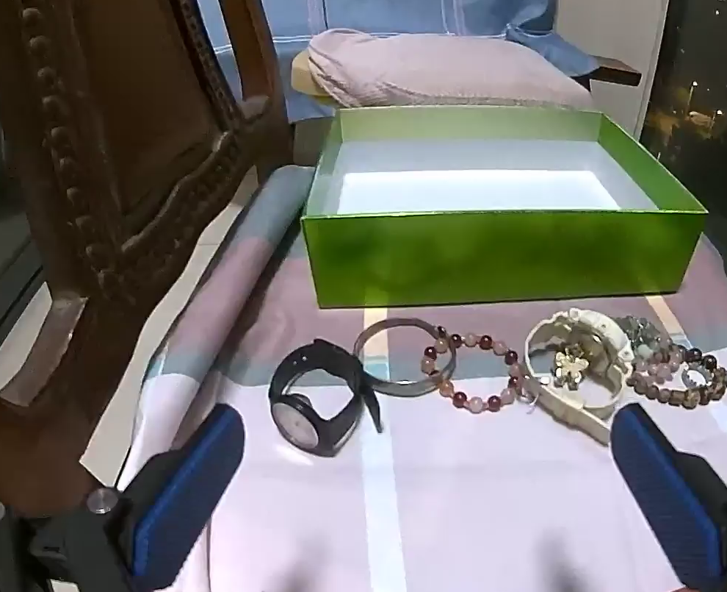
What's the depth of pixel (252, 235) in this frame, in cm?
31.9cm.
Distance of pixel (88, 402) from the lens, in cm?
17.0cm.
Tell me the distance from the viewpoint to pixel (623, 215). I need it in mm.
246mm.
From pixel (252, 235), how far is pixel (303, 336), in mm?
86mm.
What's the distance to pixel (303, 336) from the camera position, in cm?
29.0cm.
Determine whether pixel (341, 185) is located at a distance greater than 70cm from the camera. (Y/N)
N.
